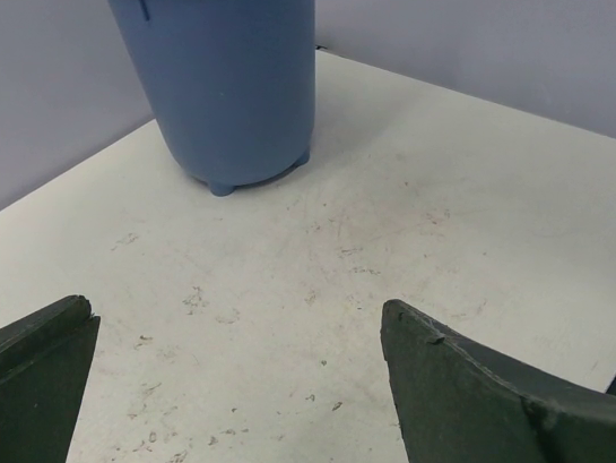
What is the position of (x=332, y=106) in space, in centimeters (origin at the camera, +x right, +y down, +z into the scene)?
(3.6, -19.2, 77.6)

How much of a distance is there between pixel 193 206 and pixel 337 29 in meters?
0.501

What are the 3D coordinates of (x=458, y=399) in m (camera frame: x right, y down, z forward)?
(0.028, 0.032, 0.094)

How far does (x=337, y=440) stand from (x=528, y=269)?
26.9 cm

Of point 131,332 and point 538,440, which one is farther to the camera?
point 131,332

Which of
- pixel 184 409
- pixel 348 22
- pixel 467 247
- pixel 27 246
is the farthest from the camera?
pixel 348 22

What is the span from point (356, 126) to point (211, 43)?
305 mm

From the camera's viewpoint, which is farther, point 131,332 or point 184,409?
point 131,332

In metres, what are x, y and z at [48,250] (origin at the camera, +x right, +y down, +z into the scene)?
(-0.334, 0.024, 0.594)

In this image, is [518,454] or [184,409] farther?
[184,409]

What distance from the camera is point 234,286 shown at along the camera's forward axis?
1.751 ft

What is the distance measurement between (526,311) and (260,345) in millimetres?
258

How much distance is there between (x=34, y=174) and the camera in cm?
68.4

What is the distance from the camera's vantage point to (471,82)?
81.3 centimetres

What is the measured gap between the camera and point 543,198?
23.59 inches

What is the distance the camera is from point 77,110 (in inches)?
27.36

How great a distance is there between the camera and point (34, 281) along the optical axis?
55.9cm

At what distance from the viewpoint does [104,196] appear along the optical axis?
66.2 cm

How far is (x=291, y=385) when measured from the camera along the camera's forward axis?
448mm

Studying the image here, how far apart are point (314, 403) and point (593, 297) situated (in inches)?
11.41

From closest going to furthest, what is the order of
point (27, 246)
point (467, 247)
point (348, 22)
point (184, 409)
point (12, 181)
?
point (184, 409)
point (467, 247)
point (27, 246)
point (12, 181)
point (348, 22)

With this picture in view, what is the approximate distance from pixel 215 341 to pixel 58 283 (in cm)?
22.1

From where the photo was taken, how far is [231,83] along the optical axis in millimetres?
515
